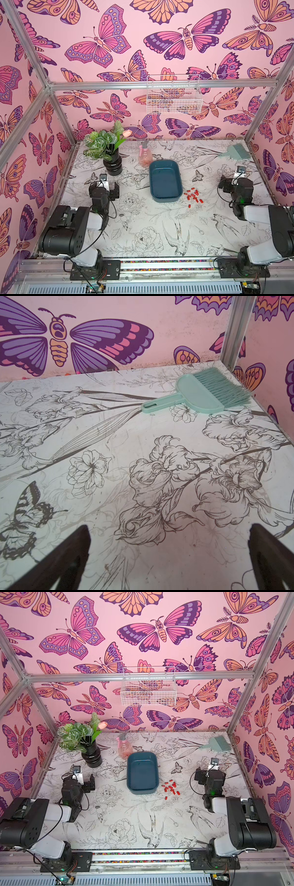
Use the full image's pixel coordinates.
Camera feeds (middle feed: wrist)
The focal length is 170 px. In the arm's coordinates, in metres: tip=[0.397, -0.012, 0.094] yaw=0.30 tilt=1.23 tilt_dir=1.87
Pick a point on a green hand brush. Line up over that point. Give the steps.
Green hand brush: at (201, 394)
Spot straight below the gripper: (167, 563)
Offset right in the picture ≈ 0.059 m
Offset up in the picture ≈ 0.251 m
Picture right, in the arm's axes = (cos(yaw), sin(yaw)) = (cos(0.30), sin(0.30)) = (0.955, 0.296)
Picture up, in the arm's axes = (-sin(yaw), cos(yaw)) = (-0.296, 0.955)
Move = offset right × picture right + offset up × picture up = 0.059 × (0.955, 0.296) + 0.251 × (-0.296, 0.955) = (-0.018, 0.257) m
New position = tip + move = (0.397, -0.012) + (-0.018, 0.257) = (0.379, 0.245) m
Length of the move = √((-0.018)² + 0.257²) = 0.258 m
Lined up before moving (within 0.02 m)? 0.258 ≥ 0.02, so no
